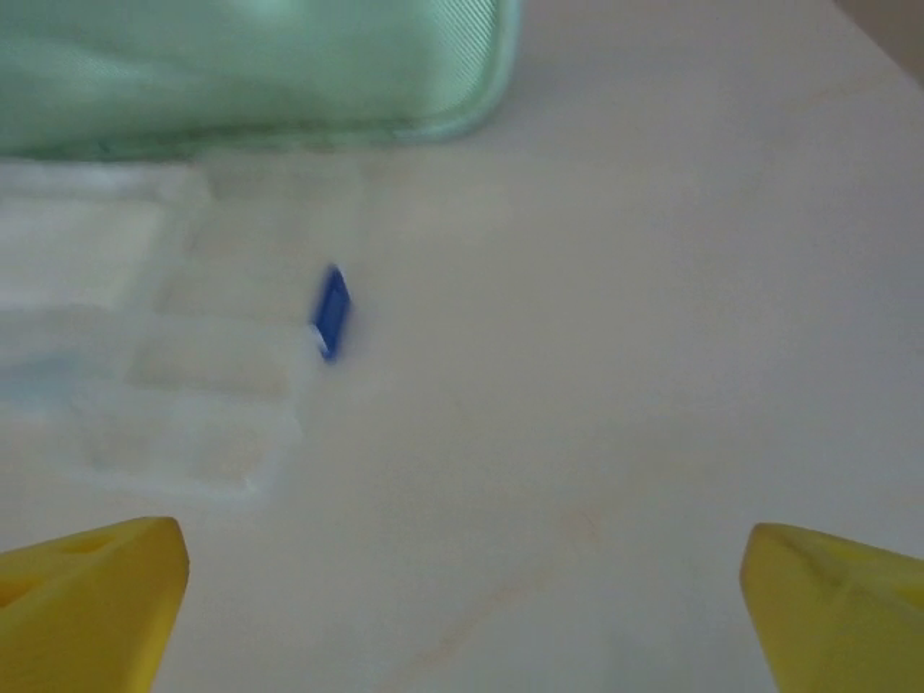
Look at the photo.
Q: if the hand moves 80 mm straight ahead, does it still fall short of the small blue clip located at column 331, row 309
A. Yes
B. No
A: A
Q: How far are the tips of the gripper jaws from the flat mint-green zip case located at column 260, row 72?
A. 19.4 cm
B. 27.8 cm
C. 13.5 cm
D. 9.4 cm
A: A
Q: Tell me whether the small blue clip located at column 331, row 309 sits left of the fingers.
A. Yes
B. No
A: A
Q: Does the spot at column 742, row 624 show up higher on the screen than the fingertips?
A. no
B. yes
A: A
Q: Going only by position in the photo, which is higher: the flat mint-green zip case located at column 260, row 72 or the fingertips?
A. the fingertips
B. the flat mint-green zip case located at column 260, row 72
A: B
